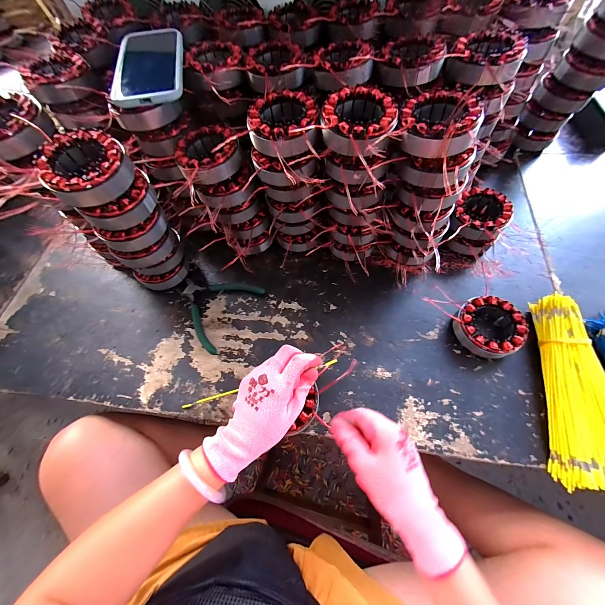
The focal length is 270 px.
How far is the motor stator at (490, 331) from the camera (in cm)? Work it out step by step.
Endpoints: (452, 328), (528, 328)
Physical span ~ 11.4 cm
Span in the image = 528 - 452 = 76 px
Depth = focal length * physical span / span in the image = 270 * 11.4 / 76 = 40.5 cm
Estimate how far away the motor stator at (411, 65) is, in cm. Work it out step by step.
Endpoints: (376, 62), (444, 62)
Physical span ~ 9.4 cm
Span in the image = 444 - 376 = 68 px
Depth = focal length * physical span / span in the image = 270 * 9.4 / 68 = 37.3 cm
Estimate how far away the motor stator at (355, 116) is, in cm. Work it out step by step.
Endpoints: (321, 121), (397, 121)
Physical span ~ 9.1 cm
Span in the image = 397 - 321 = 76 px
Depth = focal length * physical span / span in the image = 270 * 9.1 / 76 = 32.3 cm
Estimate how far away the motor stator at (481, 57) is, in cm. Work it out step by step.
Endpoints: (447, 58), (524, 57)
Physical span ~ 10.4 cm
Span in the image = sqrt((524 - 447)**2 + (58 - 57)**2) = 77 px
Depth = focal length * physical span / span in the image = 270 * 10.4 / 77 = 36.5 cm
